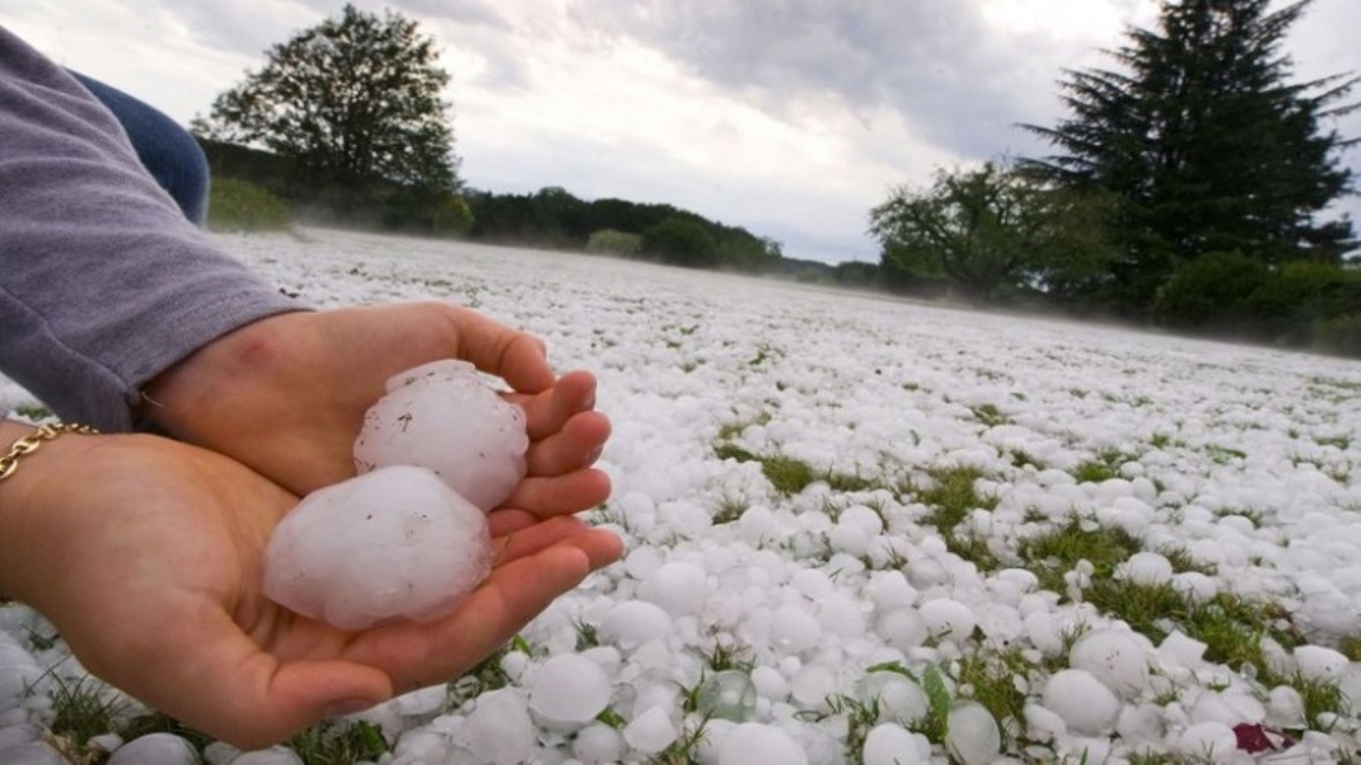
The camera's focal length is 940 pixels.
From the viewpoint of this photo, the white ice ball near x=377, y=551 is 27.0 cm away.
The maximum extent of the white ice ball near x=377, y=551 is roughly 6.5 cm.
